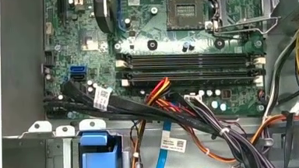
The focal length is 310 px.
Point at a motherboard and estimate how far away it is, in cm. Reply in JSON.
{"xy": [175, 18], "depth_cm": 34.6}
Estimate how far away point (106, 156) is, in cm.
20.2
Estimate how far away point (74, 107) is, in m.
0.29
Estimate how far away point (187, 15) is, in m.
0.35
